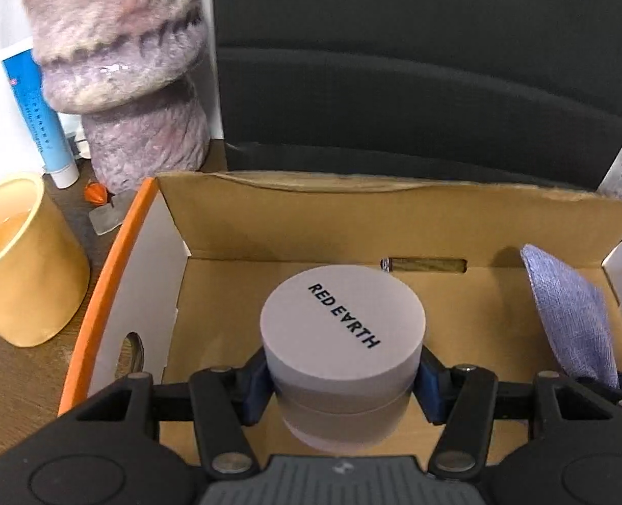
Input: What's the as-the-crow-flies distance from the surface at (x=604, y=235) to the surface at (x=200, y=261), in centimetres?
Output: 28.0 centimetres
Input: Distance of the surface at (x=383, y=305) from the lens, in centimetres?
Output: 12.2 centimetres
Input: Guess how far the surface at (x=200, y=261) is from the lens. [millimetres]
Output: 245 millimetres
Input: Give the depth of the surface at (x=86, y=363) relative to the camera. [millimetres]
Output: 128 millimetres
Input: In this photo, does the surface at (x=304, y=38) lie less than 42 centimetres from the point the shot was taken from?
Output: yes
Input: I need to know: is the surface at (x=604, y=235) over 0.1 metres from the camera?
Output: yes
